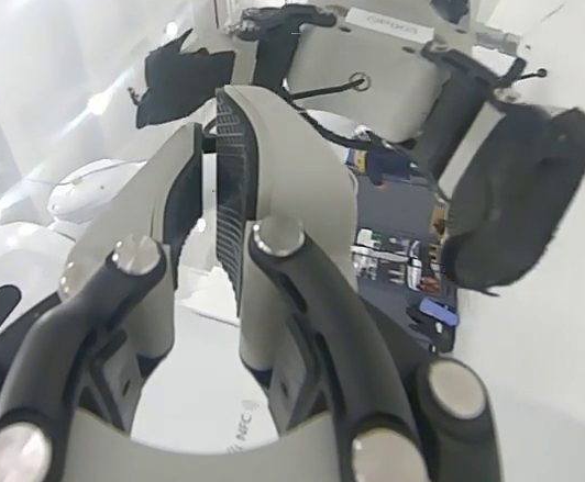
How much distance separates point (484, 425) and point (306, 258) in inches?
1.42

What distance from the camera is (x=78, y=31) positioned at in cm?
470.0

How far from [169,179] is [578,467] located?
36.9cm

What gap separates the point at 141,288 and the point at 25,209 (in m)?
5.25

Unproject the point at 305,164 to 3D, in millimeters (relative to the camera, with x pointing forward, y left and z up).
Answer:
(114, -2, 19)

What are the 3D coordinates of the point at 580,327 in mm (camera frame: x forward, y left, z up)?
(2475, -1173, -305)

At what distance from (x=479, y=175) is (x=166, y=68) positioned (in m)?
0.14

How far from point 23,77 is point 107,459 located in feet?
16.92

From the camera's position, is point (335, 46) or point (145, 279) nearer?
point (145, 279)

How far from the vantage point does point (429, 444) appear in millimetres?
85

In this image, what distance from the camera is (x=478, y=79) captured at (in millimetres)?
198

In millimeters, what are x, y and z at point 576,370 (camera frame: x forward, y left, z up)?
(2460, -1128, -470)

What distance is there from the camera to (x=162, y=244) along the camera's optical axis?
0.10 m

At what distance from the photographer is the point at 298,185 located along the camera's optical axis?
4.39 inches

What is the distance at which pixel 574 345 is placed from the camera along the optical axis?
251.1cm

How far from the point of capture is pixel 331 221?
0.11 meters

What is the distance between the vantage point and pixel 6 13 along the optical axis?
367.6 cm

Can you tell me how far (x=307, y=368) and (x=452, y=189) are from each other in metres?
0.14

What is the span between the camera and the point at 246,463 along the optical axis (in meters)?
0.07

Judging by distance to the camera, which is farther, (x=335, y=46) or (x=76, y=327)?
(x=335, y=46)
